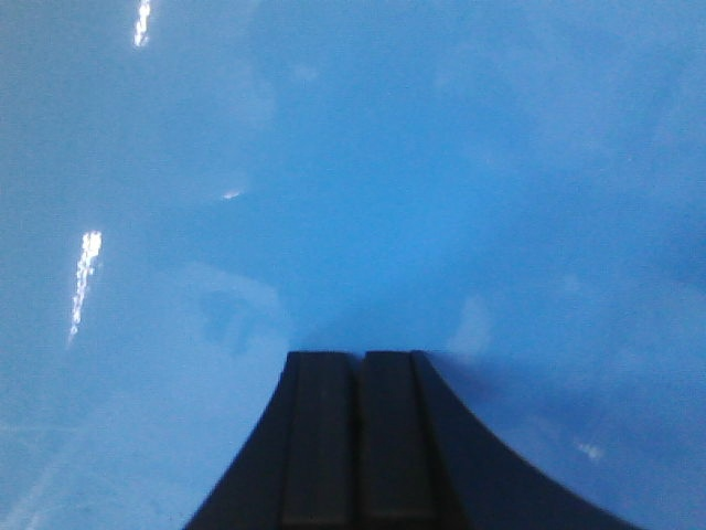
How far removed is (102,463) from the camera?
12.9 cm

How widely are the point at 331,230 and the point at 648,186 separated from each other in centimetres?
6.3

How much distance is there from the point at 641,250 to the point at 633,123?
0.083 feet

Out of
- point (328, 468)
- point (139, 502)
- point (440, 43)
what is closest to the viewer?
point (328, 468)

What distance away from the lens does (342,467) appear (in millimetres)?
77

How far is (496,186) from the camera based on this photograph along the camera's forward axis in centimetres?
10.9

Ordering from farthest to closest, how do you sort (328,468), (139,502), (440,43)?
1. (139,502)
2. (440,43)
3. (328,468)

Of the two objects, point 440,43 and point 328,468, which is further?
point 440,43

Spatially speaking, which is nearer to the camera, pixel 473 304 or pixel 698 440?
pixel 473 304

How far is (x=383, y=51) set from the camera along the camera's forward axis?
10.4 cm

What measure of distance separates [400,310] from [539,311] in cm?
2.9

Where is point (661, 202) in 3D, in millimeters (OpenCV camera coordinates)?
(60, -9, 107)

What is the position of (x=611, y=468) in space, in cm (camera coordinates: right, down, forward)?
(5.7, 4.9, 12.0)

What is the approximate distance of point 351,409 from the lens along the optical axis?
94 mm

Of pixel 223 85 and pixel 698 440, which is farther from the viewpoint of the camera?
pixel 698 440

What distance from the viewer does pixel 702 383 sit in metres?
0.165

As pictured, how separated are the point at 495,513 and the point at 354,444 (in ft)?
0.091

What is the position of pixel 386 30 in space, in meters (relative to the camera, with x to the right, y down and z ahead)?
(0.007, -0.041, 0.103)

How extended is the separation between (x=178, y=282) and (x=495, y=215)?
2.68 inches

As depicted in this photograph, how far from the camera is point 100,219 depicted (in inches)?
4.51

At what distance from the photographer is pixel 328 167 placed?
11.0cm

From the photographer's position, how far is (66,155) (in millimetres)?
112

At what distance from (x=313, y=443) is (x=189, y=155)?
0.063m
